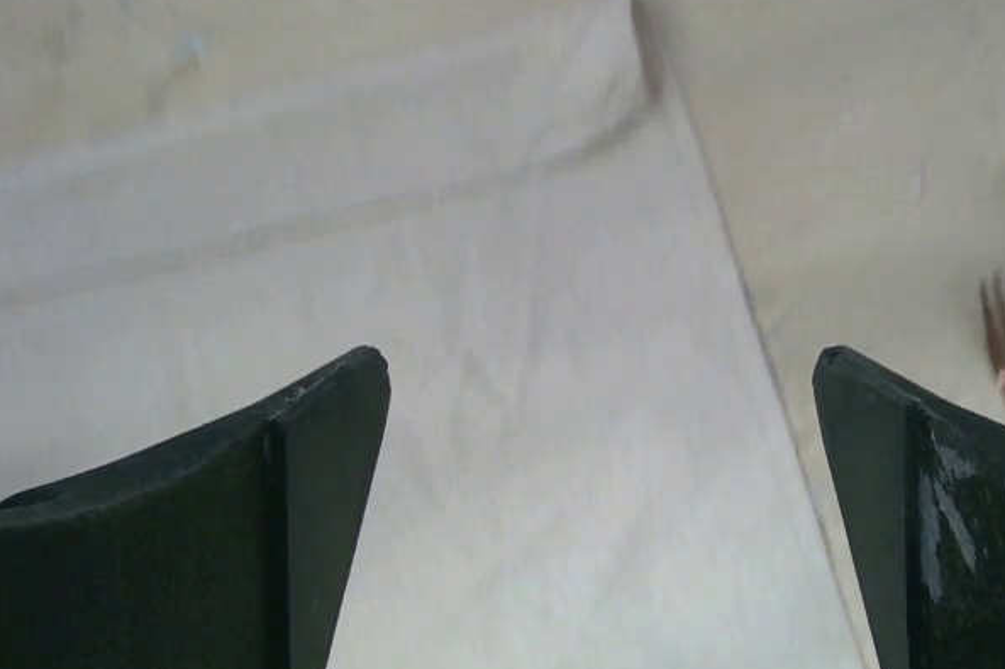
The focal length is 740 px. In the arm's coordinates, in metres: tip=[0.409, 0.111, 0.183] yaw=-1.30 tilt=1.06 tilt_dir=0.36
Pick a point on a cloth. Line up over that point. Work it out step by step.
Cloth: at (448, 210)
Where the gripper would land: (667, 384)
Error right in the picture ≈ -0.099 m
Error up in the picture ≈ 0.078 m
Picture right, in the arm's axes = (cos(yaw), sin(yaw)) = (cos(-1.30), sin(-1.30)) = (0.267, -0.964)
Picture up, in the arm's axes = (-sin(yaw), cos(yaw)) = (0.964, 0.267)
Move = error right · picture right + error up · picture up = -0.099 · (0.267, -0.964) + 0.078 · (0.964, 0.267) = (0.049, 0.116) m
Goal = tip + move = (0.409, 0.111) + (0.049, 0.116) = (0.458, 0.227) m
Length of the move = √(0.049² + 0.116²) = 0.126 m
Already lined up (within 0.02 m)? 0.126 ≥ 0.02, so no
